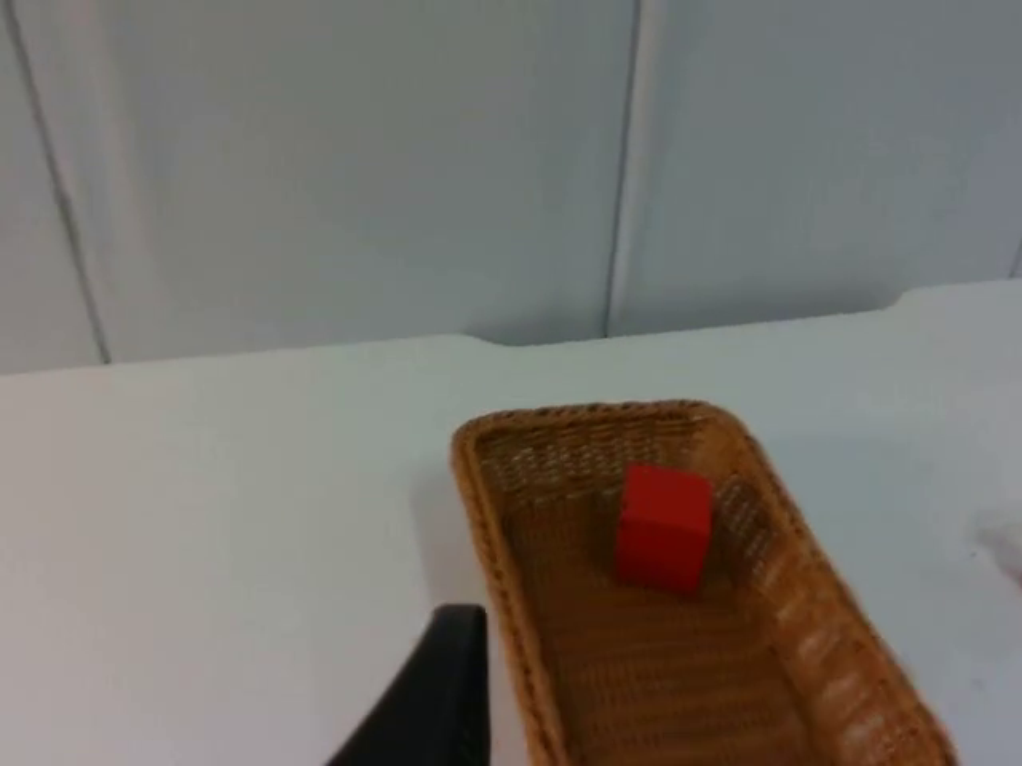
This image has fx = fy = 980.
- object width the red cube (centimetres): 5.0
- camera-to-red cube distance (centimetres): 54.0
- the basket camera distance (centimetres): 53.7
